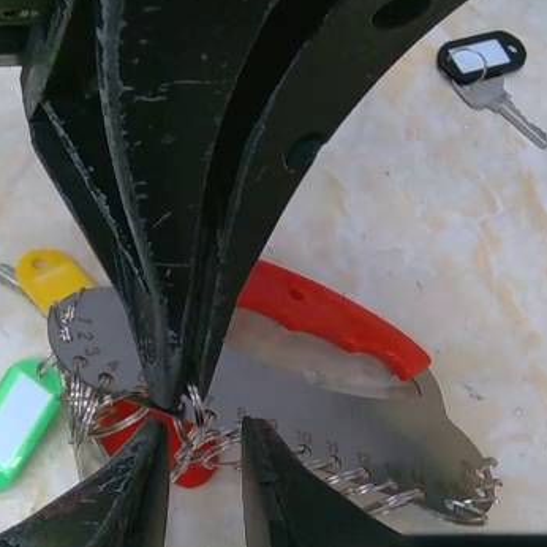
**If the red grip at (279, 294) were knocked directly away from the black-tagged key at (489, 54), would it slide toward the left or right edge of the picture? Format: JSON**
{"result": "left"}

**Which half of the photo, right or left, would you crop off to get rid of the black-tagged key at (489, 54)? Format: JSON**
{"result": "right"}

